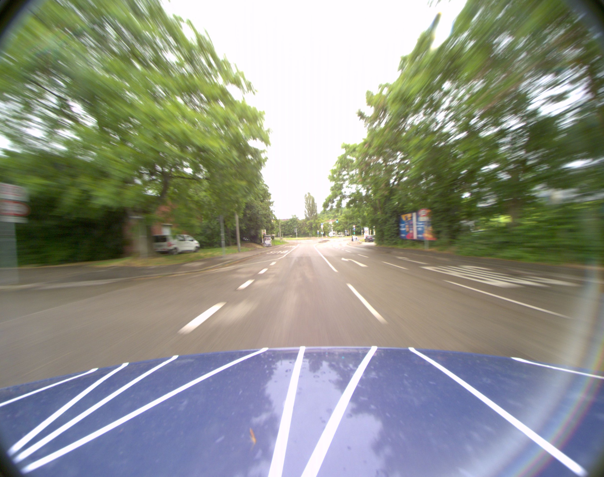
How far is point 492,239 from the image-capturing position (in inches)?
402

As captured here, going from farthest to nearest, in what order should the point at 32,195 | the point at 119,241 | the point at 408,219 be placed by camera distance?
the point at 408,219
the point at 119,241
the point at 32,195

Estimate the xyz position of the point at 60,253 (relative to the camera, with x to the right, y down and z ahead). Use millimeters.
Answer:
(-14517, 747, 12682)

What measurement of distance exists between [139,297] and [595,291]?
1272 centimetres

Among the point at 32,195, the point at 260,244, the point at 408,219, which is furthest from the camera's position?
the point at 260,244

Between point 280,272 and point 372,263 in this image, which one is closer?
point 280,272

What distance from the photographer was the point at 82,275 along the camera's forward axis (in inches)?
389

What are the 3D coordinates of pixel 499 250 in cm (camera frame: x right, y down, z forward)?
(954, 46, 1029)

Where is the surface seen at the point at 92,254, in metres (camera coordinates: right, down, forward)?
(-14.52, 0.96, 14.61)

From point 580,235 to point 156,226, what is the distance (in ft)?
61.5

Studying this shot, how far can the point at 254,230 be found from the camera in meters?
40.9

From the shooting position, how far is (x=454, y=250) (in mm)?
13855

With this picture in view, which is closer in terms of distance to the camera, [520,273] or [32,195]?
[520,273]

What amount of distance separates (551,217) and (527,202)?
10.1ft

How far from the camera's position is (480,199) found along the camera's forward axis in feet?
41.6

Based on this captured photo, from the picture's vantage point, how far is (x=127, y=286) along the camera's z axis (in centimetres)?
825

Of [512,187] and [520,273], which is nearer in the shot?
[520,273]

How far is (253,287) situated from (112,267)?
9.62 metres

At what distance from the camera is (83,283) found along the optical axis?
838 centimetres

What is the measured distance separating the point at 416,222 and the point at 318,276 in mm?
15036

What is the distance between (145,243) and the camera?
42.0 feet

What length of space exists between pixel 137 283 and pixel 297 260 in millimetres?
9176

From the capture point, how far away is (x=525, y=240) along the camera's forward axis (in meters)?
8.61
